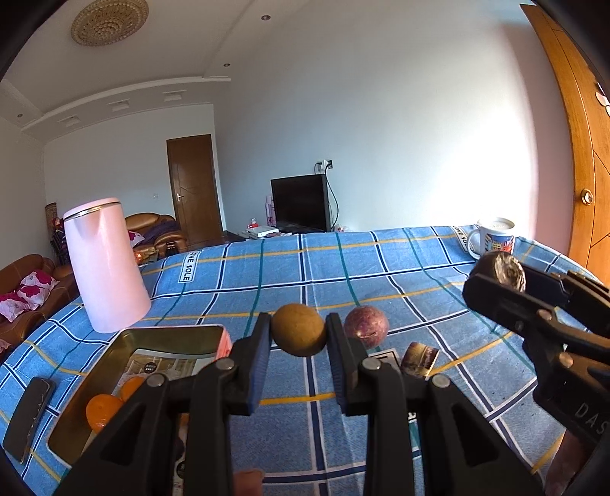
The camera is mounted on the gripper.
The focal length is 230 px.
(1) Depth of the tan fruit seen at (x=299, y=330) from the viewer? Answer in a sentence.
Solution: The tan fruit seen at (x=299, y=330) sits 104 mm from the camera.
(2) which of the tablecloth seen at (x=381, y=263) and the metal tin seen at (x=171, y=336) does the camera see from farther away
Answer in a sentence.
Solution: Checking the tablecloth seen at (x=381, y=263) against the metal tin seen at (x=171, y=336), the farther from the camera turns out to be the tablecloth.
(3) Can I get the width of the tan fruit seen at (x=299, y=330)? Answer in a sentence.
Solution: The width across the tan fruit seen at (x=299, y=330) works out to 26 mm.
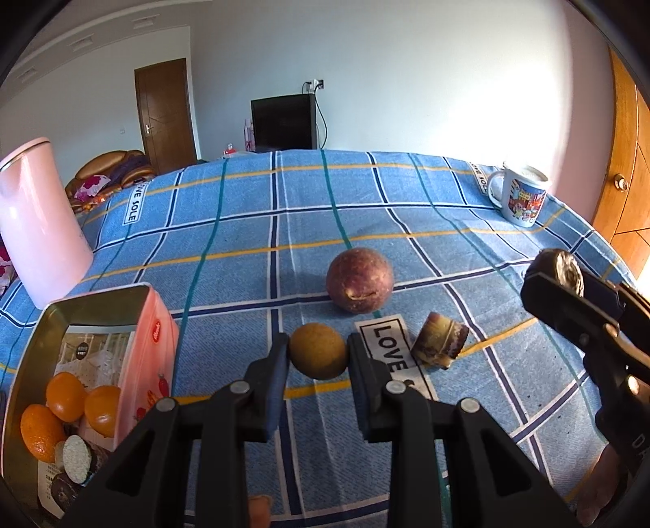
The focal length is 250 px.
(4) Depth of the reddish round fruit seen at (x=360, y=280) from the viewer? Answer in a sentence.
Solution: The reddish round fruit seen at (x=360, y=280) sits 162 mm from the camera.
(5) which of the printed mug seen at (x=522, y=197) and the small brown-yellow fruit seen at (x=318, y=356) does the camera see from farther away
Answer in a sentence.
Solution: Checking the printed mug seen at (x=522, y=197) against the small brown-yellow fruit seen at (x=318, y=356), the farther from the camera turns out to be the printed mug.
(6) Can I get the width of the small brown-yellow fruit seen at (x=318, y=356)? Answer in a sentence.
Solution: The width across the small brown-yellow fruit seen at (x=318, y=356) works out to 26 mm.
